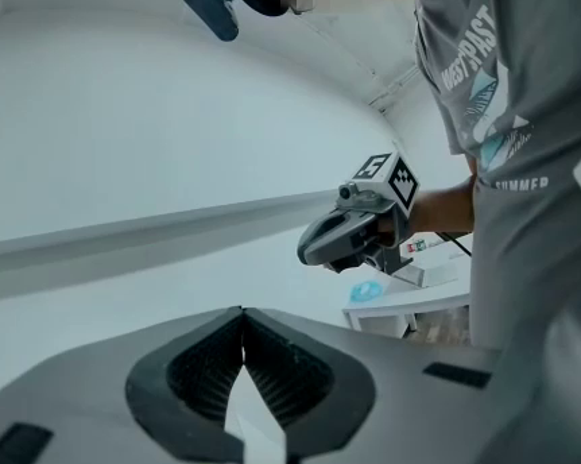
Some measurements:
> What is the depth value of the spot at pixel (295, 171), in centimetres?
109.4cm
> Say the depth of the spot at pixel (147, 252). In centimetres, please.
63.6cm
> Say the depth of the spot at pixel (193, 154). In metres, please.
0.689m
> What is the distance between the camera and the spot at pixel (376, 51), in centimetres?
200.9cm
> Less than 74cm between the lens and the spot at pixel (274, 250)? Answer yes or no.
No
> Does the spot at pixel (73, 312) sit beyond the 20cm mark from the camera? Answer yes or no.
Yes
